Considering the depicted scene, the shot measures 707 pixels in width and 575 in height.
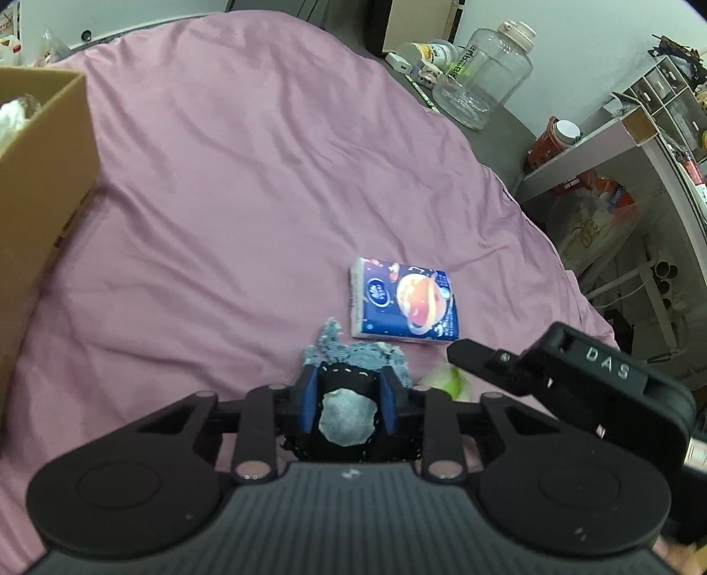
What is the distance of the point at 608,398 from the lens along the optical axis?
9.1 cm

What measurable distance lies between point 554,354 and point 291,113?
0.281 m

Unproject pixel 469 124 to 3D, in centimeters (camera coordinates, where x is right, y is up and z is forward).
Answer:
(20.9, 29.6, 49.3)

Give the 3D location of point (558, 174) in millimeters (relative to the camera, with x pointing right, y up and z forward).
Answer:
(351, 201, 445)

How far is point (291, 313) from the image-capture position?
196 mm

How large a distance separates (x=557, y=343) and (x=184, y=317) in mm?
183

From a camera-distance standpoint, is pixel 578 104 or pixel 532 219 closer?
pixel 578 104

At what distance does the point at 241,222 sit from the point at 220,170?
0.167 ft

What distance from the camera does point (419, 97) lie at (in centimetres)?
45.9

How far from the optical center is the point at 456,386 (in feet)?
0.545

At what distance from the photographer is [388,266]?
218 mm

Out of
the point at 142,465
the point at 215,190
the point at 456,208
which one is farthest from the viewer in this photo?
the point at 456,208

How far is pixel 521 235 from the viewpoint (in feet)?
1.086

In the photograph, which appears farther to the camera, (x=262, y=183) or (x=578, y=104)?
(x=578, y=104)

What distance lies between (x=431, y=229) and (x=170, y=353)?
0.752 ft

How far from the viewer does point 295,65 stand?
30.5 cm

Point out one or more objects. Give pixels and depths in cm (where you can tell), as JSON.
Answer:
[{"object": "pink sheet", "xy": [248, 186], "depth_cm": 22.1}, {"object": "blue tissue pack", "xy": [404, 305], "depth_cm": 20.9}, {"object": "cardboard box", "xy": [44, 146]}, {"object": "dark sock", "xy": [347, 416], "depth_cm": 12.8}]

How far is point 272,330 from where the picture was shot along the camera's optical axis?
185mm
